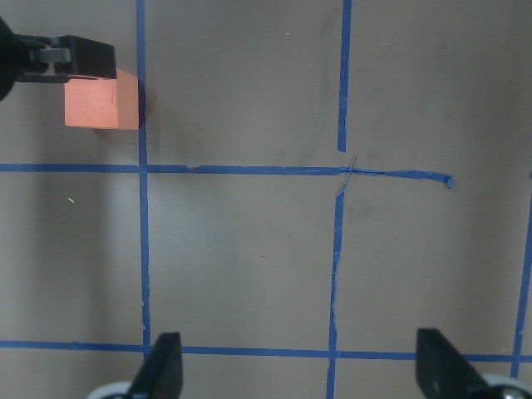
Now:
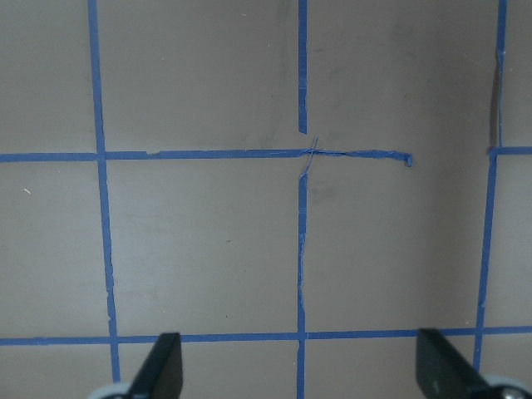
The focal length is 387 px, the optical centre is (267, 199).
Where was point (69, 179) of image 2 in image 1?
[111, 190]
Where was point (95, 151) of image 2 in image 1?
[137, 164]
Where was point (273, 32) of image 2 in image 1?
[315, 52]
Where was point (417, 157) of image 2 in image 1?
[457, 179]
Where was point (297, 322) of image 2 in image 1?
[328, 340]
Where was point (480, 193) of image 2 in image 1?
[521, 217]
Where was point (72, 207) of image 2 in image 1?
[113, 217]
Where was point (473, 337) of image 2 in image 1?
[509, 364]
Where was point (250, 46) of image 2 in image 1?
[292, 64]
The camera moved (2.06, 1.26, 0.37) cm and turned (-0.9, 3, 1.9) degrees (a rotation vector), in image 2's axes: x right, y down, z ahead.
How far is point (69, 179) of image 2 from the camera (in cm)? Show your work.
In image 1: (111, 190)
Lens distortion: small
Corrected for the turn = (111, 190) rotated by (0.9, -3, -1.9) degrees = (87, 189)
Parallax in x = 87 − 69 = 18 px
Pixels from centre = 87 − 267 = -180 px
Depth = (focal length × move right − pixels from centre × move ahead) / parallax = (387 × 2.06 − (-180) × 0.37) / 18 = (797.22 − (-66.6)) / 18 = 863.82 / 18 = 48.0 cm
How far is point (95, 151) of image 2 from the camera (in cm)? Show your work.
In image 1: (137, 164)
Lens distortion: small
Corrected for the turn = (137, 164) rotated by (0.9, -3, -1.9) degrees = (113, 162)
Parallax in x = 113 − 95 = 18 px
Pixels from centre = 113 − 267 = -154 px
Depth = (focal length × move right − pixels from centre × move ahead) / parallax = (387 × 2.06 − (-154) × 0.37) / 18 = (797.22 − (-56.98)) / 18 = 854.2 / 18 = 47.5 cm
